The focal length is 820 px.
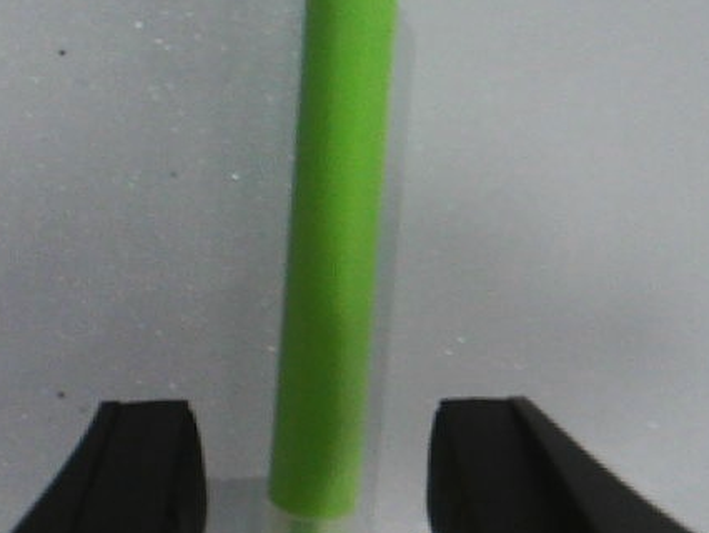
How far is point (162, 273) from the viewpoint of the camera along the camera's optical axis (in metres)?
0.148

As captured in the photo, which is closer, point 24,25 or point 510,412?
point 510,412

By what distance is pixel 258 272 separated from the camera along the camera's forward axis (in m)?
0.149

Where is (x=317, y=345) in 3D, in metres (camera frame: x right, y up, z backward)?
(-0.006, -0.013, -0.137)

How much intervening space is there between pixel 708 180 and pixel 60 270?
0.386ft

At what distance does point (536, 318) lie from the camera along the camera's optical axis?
0.495 ft

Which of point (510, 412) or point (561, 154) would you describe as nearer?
point (510, 412)

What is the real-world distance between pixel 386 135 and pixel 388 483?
6.3 centimetres

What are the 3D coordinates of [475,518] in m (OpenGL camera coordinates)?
(0.013, -0.027, -0.089)

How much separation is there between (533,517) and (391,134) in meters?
0.080

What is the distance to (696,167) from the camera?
0.151m

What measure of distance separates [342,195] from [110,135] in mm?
46

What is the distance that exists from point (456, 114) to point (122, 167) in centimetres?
6.2

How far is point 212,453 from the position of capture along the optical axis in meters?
0.149

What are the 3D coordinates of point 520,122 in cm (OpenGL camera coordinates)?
(3.0, 2.6, -15.0)

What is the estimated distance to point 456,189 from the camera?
15.0 centimetres

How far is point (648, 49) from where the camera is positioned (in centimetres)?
15.1

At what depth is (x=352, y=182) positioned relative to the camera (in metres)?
0.136

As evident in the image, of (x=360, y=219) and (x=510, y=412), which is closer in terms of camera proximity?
(x=510, y=412)

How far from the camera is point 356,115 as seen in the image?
0.135 metres

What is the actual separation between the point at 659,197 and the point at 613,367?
0.031m
